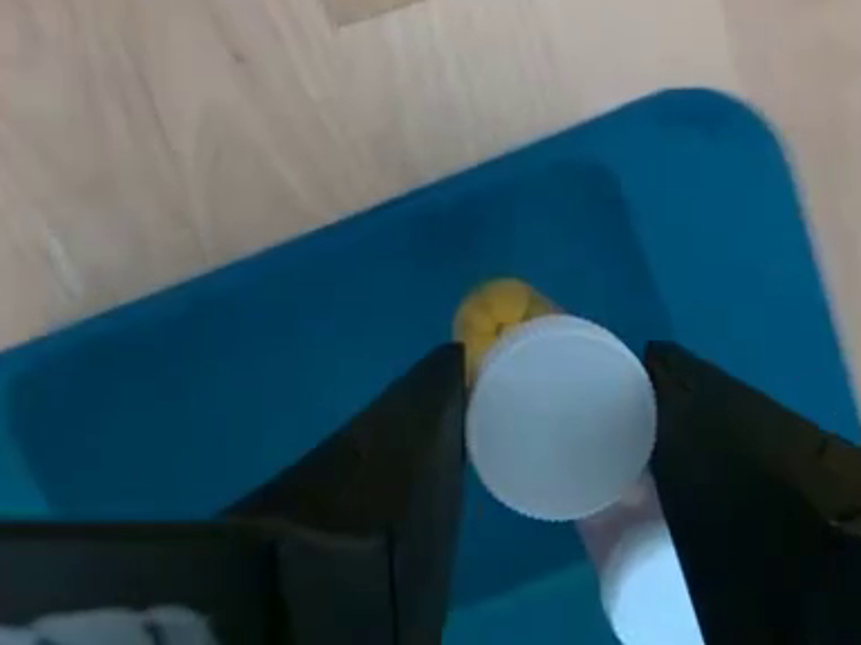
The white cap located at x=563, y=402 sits 0.014 m from the gripper's fingertips.
